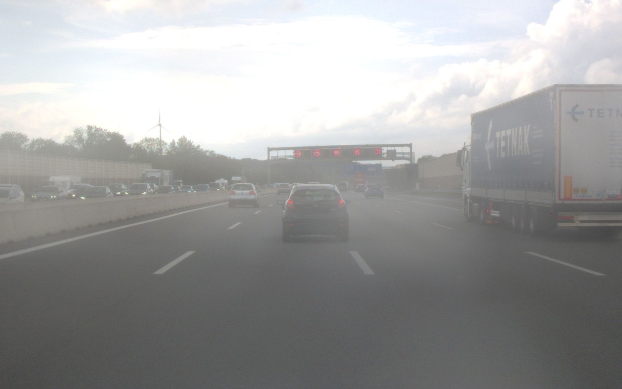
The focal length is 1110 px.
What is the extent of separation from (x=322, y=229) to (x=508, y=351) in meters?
16.0

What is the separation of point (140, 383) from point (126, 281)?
28.6ft

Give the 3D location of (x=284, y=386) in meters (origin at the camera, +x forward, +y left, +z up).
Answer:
(8.32, 0.19, -1.46)

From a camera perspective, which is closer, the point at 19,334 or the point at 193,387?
the point at 193,387

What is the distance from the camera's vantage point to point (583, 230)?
28701 mm

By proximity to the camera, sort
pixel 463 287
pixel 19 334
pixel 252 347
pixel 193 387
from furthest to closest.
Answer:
1. pixel 463 287
2. pixel 19 334
3. pixel 252 347
4. pixel 193 387

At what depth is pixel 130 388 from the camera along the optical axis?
27.0ft

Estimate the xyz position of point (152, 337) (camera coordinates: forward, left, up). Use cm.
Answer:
(1083, 153, -143)

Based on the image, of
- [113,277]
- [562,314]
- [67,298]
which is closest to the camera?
[562,314]

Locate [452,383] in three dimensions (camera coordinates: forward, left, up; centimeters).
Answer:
(846, -109, -146)

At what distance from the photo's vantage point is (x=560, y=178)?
28.1 meters

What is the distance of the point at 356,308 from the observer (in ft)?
44.1

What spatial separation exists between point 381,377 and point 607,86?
2003cm

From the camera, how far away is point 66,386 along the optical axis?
8167mm

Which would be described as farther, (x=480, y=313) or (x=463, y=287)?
(x=463, y=287)

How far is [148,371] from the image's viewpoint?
29.7ft

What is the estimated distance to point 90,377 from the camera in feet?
28.2

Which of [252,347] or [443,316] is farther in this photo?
[443,316]

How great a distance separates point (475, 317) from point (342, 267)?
712 cm

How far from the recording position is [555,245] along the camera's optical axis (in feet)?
85.6

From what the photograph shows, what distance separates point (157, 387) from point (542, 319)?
5.52m

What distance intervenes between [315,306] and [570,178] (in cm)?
1514

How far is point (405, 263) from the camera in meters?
20.6
